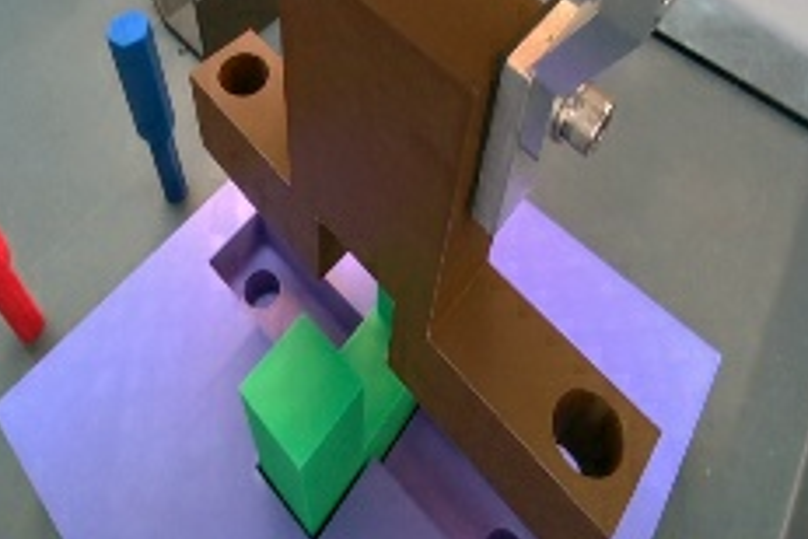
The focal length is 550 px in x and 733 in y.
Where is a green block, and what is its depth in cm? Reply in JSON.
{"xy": [306, 407], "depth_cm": 17.7}
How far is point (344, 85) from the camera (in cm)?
14.0
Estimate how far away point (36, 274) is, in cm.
32.8
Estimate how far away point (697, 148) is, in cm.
38.4
